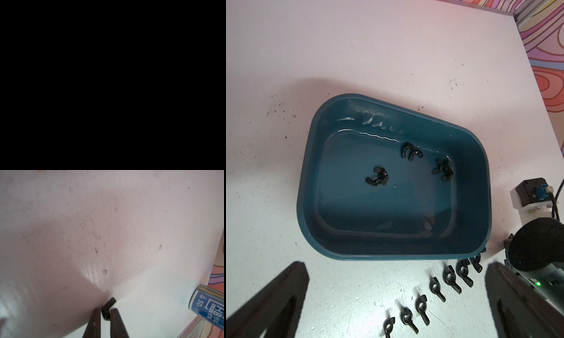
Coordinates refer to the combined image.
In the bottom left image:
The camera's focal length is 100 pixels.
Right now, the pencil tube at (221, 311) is 23.9 centimetres from the gripper tips.
